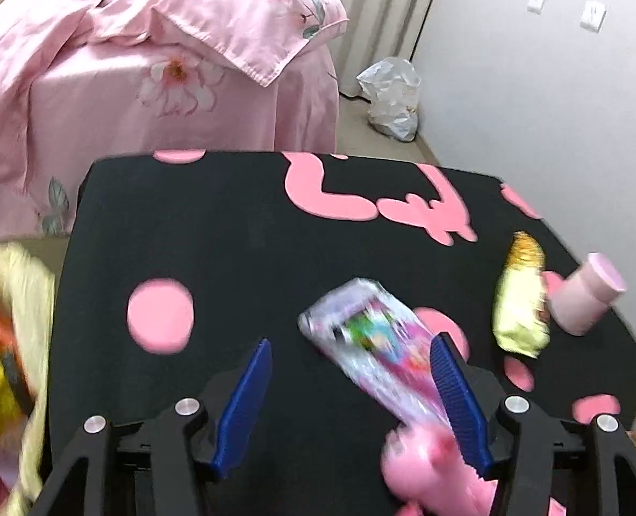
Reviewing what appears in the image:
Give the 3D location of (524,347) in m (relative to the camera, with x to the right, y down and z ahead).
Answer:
(0.136, 0.060, 0.182)

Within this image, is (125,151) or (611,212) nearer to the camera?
(125,151)

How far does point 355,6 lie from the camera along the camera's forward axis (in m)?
1.590

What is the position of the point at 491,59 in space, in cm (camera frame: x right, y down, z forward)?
(68.8, -82.5, 103.7)

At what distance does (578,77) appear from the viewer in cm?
61.6

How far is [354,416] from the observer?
0.485ft

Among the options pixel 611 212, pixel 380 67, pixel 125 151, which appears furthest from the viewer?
pixel 380 67

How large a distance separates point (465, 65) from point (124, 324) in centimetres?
162.4

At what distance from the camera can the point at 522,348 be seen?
0.599 ft

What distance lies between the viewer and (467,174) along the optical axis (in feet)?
1.360

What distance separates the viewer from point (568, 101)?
674mm

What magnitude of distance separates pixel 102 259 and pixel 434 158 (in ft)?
5.257

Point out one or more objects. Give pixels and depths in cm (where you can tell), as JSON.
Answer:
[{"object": "pink toy", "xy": [433, 473], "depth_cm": 10.9}, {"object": "silver snack packet", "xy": [374, 344], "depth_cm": 16.7}, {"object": "table", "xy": [223, 242], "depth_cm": 21.0}, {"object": "cream-and-gold wrapper", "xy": [519, 306], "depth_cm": 19.9}, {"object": "pale trash bag", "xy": [24, 296]}]

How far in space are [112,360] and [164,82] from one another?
30.7 centimetres

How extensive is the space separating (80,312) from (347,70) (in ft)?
7.135

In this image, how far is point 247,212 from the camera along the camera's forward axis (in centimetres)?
23.7

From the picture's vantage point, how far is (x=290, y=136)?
384 mm

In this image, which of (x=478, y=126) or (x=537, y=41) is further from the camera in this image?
(x=478, y=126)
